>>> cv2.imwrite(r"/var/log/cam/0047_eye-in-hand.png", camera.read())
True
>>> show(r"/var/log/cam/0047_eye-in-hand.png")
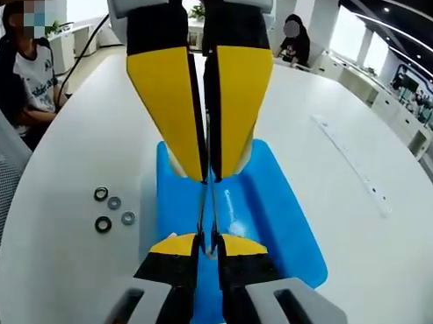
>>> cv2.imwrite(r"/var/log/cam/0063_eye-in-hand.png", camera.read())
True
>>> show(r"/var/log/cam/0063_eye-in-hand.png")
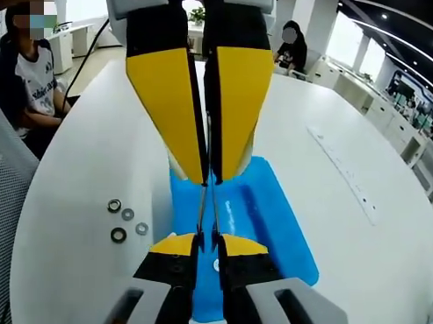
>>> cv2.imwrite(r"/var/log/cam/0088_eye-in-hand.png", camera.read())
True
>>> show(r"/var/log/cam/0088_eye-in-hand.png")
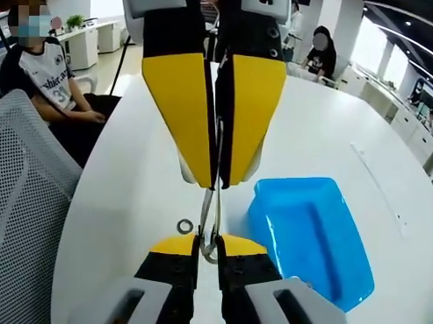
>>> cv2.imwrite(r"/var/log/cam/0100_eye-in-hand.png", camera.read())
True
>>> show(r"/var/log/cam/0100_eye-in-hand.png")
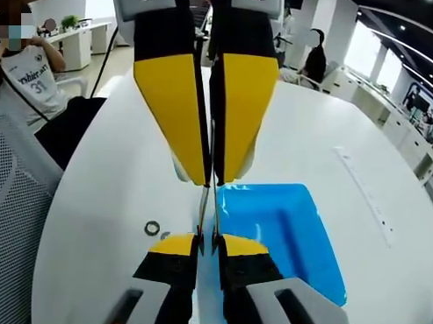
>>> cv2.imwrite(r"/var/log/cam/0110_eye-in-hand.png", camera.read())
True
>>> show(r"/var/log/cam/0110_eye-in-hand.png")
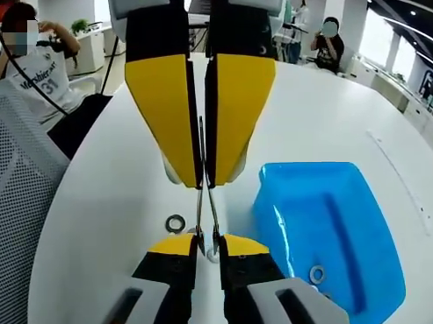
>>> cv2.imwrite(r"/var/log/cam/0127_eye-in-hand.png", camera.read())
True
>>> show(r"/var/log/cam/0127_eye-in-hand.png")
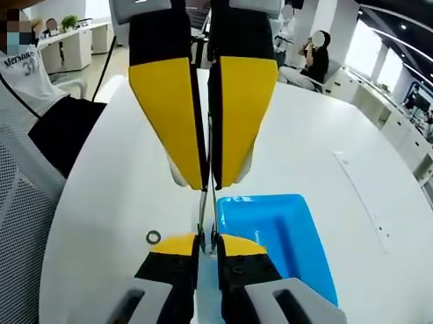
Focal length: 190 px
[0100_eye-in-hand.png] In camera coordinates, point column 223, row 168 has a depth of 0.07 meters.
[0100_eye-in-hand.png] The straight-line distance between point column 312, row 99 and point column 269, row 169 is 0.52 meters.
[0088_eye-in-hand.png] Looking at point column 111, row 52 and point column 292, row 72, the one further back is point column 111, row 52.
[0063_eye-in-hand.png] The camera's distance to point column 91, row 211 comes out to 0.18 meters.
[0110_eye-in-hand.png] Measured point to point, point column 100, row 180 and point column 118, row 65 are 3.41 meters apart.
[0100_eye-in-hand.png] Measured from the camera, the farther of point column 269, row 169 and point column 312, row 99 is point column 312, row 99.
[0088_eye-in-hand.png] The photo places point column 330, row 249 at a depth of 0.19 meters.
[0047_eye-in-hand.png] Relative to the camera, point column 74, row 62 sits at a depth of 2.33 meters.
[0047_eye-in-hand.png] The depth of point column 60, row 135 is 0.23 meters.
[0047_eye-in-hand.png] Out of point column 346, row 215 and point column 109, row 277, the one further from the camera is point column 346, row 215.
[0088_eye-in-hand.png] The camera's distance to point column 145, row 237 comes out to 0.18 meters.
